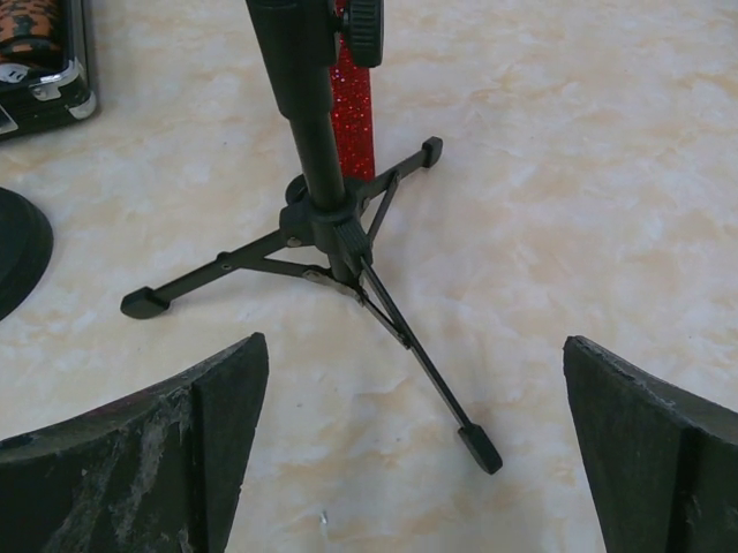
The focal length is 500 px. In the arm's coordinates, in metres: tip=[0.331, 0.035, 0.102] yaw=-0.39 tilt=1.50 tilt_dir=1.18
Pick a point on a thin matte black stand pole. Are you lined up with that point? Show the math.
Thin matte black stand pole: pixel (298, 25)
Going straight down, the gripper lands at: (423, 445)
Error right in the image ≈ -0.031 m
Error up in the image ≈ 0.067 m
Image right, in the arm's axes = (cos(yaw), sin(yaw)) = (cos(-0.39), sin(-0.39)) = (0.925, -0.380)
Image up, in the arm's axes = (-sin(yaw), cos(yaw)) = (0.380, 0.925)
Move = error right × image right + error up × image up = -0.031 × (0.925, -0.380) + 0.067 × (0.380, 0.925) = (-0.003, 0.074) m
Goal = tip + move = (0.331, 0.035) + (-0.003, 0.074) = (0.328, 0.109) m
Distance to move = √((-0.003)² + 0.074²) = 0.074 m
Lined up (within 0.02 m)? 0.074 ≥ 0.02, so no
